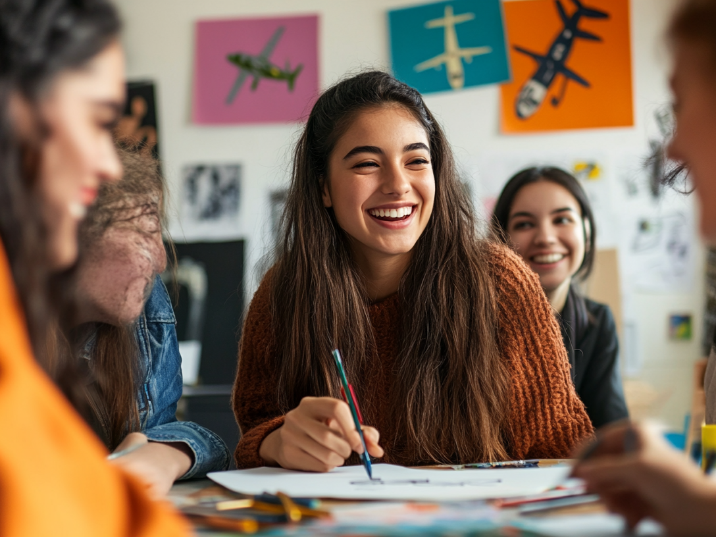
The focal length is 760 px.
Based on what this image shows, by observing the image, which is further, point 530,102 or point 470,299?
point 530,102

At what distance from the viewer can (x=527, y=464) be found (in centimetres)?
95

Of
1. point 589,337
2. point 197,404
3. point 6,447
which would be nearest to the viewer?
point 6,447

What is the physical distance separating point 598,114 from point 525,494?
7.01 ft

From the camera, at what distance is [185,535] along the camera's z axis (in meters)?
0.46

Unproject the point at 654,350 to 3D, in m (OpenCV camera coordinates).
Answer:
(1.01, 0.28, 2.55)

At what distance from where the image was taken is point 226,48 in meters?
2.75

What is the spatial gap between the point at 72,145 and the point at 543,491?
0.51 m

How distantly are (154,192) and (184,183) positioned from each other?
1.64 metres

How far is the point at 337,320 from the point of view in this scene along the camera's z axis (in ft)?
4.10

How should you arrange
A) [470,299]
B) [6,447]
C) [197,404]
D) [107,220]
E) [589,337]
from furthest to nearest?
[197,404]
[589,337]
[470,299]
[107,220]
[6,447]

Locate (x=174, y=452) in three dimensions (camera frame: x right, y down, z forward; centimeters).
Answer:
(-22, 22, 92)

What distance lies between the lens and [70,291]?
2.09 ft

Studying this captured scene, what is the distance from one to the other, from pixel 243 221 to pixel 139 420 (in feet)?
5.51

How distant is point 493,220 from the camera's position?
1.90 m

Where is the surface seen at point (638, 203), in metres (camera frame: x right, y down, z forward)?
(0.97, -0.23, 2.59)

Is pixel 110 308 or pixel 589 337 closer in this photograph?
pixel 110 308

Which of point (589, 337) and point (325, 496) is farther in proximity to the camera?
point (589, 337)

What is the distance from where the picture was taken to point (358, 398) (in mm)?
1227

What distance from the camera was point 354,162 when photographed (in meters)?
1.32

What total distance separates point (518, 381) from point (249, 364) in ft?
1.42

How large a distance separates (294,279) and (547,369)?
0.45 metres

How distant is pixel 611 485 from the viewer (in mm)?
530
